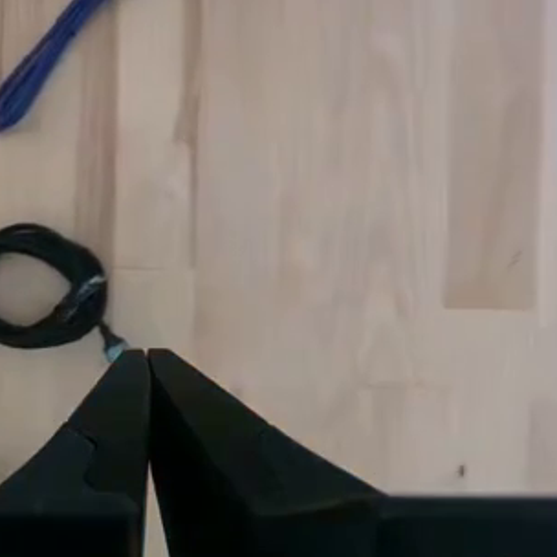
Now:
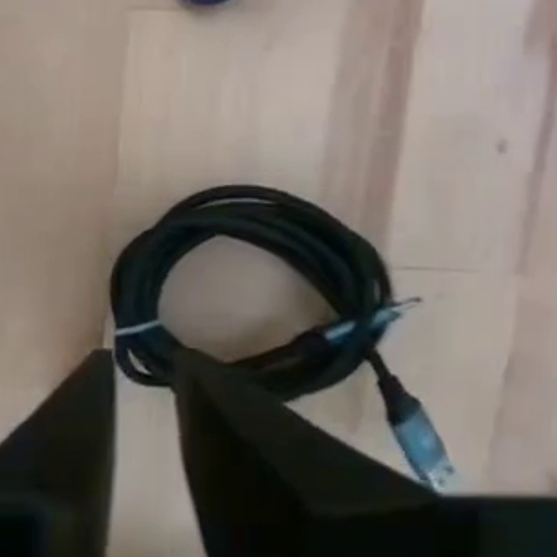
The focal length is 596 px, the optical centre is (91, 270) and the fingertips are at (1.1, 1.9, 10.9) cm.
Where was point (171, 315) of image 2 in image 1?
out of view
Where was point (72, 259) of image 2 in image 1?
out of view
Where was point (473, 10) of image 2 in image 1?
[145, 124]
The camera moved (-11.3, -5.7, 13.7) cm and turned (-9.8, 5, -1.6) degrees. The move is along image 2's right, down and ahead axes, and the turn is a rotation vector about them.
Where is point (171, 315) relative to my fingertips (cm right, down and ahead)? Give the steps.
Same point in image 1: out of view, so can't triangulate
Depth by eye ≈ 20.3 cm
Right of the camera = (x − centre x) × depth / focal length = (171 − 91) × 20.3 / 596 = 2.7 cm
Down from the camera = (y − centre y) × depth / focal length = (315 − 270) × 20.3 / 596 = 1.5 cm
From the fingertips = (right, down, depth) − fingertips = (2.7, 1.5, 20.3) − (1.1, 1.9, 10.9) = (1.6, -0.4, 9.4) cm
If I closed now, would that point be between the fingertips? no
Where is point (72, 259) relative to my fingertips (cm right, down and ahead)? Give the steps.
Same point in image 1: out of view, so can't triangulate
Depth by eye ≈ 20.1 cm
Right of the camera = (x − centre x) × depth / focal length = (72 − 91) × 20.1 / 596 = -0.6 cm
Down from the camera = (y − centre y) × depth / focal length = (259 − 270) × 20.1 / 596 = -0.4 cm
From the fingertips = (right, down, depth) − fingertips = (-0.6, -0.4, 20.1) − (1.1, 1.9, 10.9) = (-1.7, -2.3, 9.2) cm
If I closed now, would that point be between the fingertips? no
